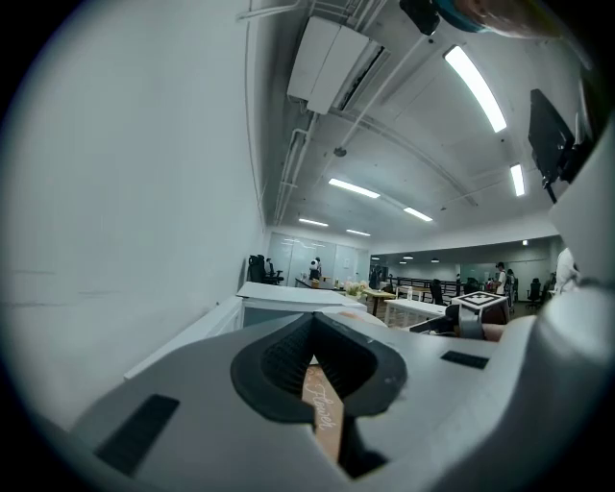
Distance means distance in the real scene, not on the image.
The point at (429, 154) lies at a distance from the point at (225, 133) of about 3.22m.
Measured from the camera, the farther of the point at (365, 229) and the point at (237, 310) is the point at (365, 229).
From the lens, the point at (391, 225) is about 5.83m away.
